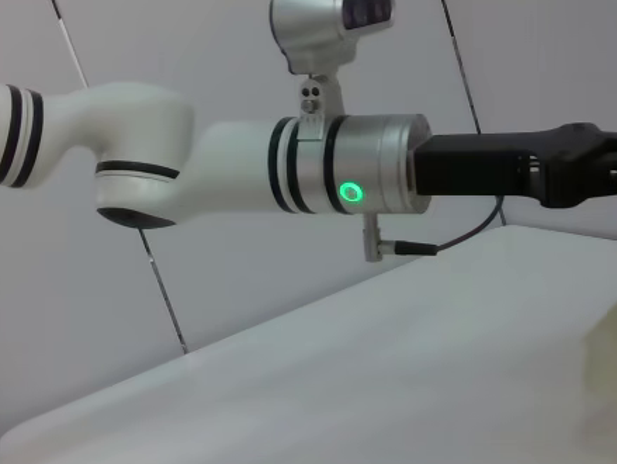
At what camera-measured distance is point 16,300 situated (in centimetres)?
88.3

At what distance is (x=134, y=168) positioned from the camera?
53.4 centimetres

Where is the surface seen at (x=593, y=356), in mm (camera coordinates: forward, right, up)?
(487, 165, -72)

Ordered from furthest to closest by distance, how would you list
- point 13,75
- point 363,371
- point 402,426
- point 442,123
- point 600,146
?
point 442,123 > point 13,75 > point 363,371 > point 402,426 > point 600,146

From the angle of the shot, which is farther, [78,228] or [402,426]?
[78,228]

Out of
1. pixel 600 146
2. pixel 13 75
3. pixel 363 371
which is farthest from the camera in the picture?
pixel 13 75

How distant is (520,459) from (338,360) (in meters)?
0.27

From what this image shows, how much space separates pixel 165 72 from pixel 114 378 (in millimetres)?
329

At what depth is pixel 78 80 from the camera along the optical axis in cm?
88.6

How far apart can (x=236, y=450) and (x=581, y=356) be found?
10.27 inches

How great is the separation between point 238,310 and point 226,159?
17.58 inches

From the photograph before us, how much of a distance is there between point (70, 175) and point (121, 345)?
0.613ft

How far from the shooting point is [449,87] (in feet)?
3.26

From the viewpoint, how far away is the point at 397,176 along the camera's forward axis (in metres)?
0.48

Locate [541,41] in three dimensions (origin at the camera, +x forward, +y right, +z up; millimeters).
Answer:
(846, 234, 191)

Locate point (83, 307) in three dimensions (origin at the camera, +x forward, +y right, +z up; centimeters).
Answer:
(90.7, -23.5, -7.9)

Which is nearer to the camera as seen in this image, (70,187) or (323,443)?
(323,443)

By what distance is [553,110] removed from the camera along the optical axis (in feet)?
2.85

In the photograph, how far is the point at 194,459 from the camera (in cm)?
64.6

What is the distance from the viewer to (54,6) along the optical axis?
2.853 ft

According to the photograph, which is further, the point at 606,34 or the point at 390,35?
the point at 390,35

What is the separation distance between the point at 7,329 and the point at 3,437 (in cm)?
10.7

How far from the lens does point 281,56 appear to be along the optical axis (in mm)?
935
